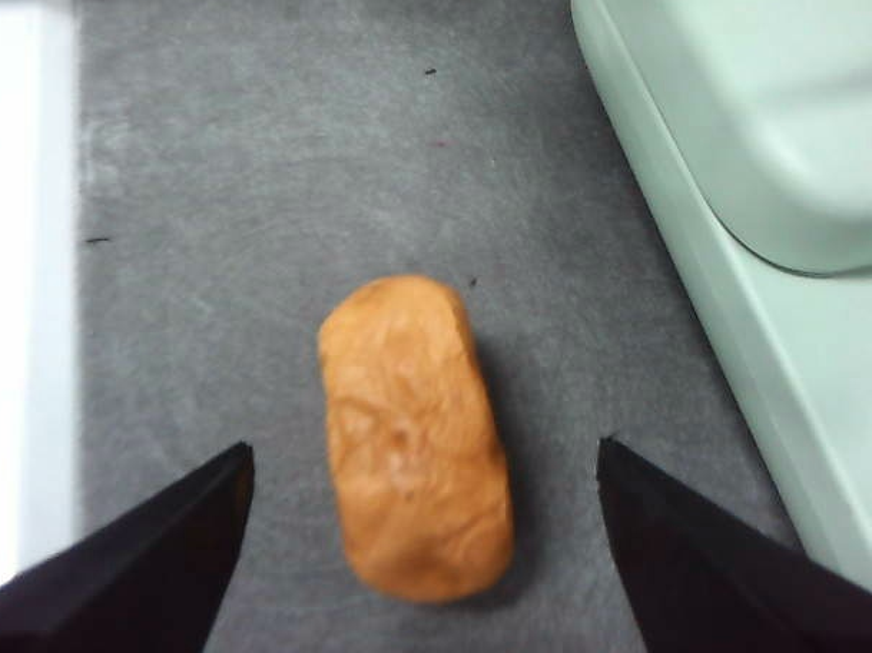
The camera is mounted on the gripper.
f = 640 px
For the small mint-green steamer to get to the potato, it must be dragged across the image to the left.
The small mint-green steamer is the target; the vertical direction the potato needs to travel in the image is up.
